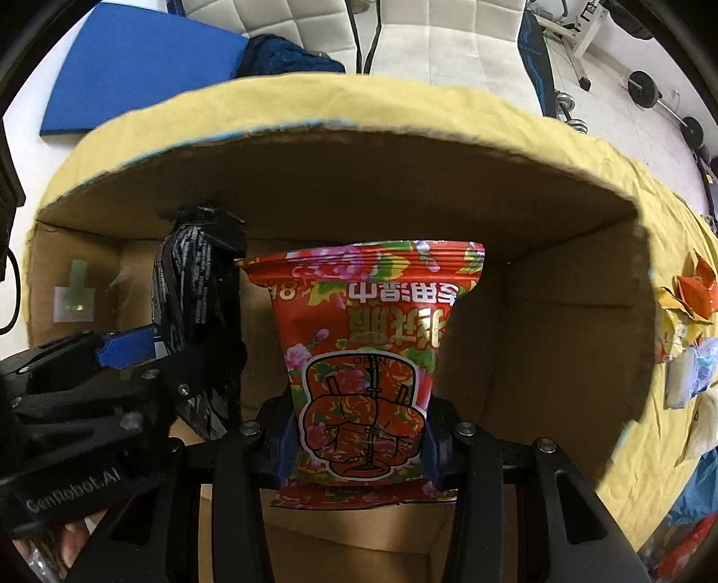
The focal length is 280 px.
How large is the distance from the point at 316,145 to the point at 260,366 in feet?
0.460

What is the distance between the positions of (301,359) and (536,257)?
112 millimetres

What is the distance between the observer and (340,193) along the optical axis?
85mm

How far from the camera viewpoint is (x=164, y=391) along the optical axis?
69 mm

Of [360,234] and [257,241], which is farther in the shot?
[257,241]

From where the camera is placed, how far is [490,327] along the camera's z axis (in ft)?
0.482

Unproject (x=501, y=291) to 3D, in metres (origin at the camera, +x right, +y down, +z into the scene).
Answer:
(0.084, -0.007, 0.145)

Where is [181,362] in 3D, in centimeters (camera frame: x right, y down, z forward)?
(-6.1, 2.0, 8.1)

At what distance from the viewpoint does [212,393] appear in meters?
0.100

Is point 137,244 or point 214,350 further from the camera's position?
point 137,244

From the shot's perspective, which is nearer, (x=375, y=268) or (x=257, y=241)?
(x=375, y=268)

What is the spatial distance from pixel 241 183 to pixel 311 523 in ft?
0.757

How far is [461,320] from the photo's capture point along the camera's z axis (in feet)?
0.489

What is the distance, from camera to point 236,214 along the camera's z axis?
111 millimetres

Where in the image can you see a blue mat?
(139,67)

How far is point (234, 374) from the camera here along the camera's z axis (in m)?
0.110

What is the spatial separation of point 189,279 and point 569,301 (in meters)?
0.145

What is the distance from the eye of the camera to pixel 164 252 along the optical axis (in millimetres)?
91

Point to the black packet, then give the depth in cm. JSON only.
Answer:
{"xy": [198, 287], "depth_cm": 9.2}

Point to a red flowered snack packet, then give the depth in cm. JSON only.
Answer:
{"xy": [364, 354], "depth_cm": 7.9}

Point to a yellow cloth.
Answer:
(610, 162)
